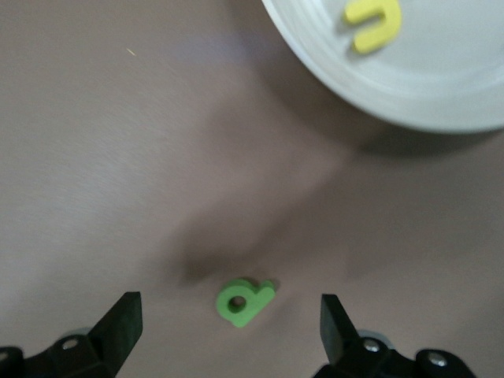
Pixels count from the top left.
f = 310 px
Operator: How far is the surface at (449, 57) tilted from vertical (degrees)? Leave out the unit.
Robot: 84
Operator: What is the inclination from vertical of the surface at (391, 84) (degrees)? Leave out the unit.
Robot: 63
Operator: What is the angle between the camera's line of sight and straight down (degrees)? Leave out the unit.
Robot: 11
